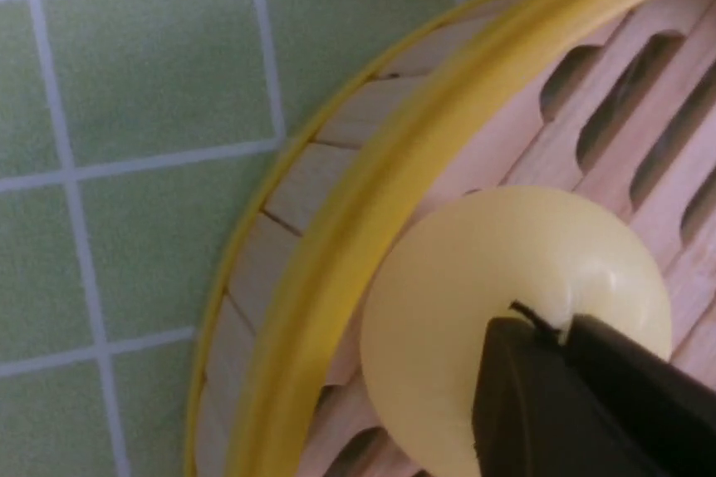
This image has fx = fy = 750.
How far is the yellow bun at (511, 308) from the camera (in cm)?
12.4
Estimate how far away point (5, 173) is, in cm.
16.0
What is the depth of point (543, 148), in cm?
15.4
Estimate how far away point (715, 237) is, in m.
0.164
